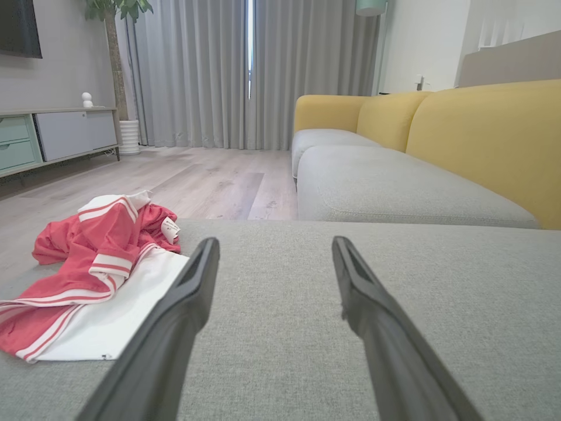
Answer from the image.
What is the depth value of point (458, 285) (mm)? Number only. 308
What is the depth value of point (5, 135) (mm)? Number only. 1597
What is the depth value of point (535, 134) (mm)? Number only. 784
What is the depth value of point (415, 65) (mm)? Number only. 2335
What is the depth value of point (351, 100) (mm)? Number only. 2764
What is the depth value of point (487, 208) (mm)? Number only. 702
